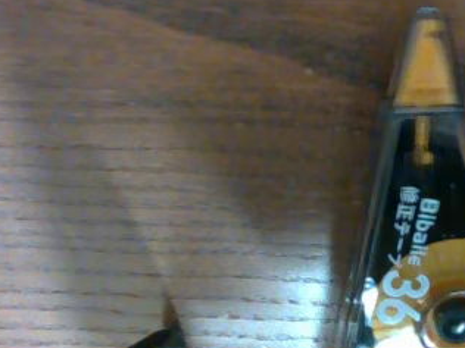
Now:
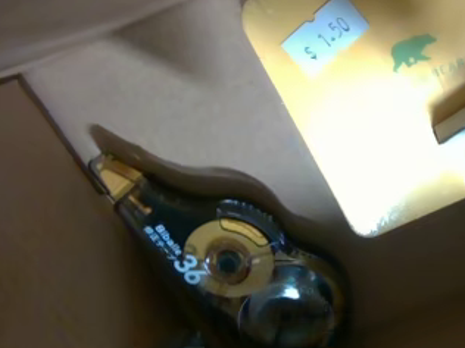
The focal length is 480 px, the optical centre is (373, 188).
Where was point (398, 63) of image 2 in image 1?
out of view
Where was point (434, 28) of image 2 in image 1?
out of view
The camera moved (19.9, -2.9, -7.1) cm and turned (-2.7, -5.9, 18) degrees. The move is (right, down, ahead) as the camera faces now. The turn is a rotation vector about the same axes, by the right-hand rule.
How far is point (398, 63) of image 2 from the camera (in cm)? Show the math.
Same point in image 1: out of view, so can't triangulate
Depth by eye: about 12.8 cm
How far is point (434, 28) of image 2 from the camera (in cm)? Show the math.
Same point in image 1: out of view, so can't triangulate
Depth by eye: about 12.5 cm
